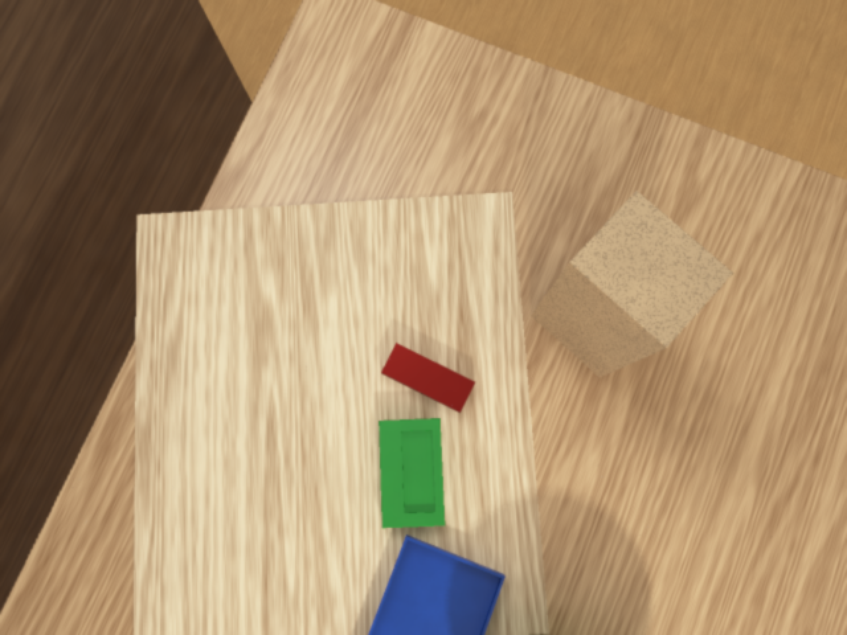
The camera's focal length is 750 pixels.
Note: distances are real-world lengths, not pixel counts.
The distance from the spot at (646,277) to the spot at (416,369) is 267 millimeters.
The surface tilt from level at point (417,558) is 0 deg.
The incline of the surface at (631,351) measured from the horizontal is 90 deg.
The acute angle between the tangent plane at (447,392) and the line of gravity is 90 deg.
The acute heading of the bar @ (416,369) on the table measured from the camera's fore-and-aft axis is 59 deg.
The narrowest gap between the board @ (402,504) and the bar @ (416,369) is 13 millimeters.
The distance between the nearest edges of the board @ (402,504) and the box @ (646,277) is 135 millimeters.
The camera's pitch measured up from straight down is 10 deg.
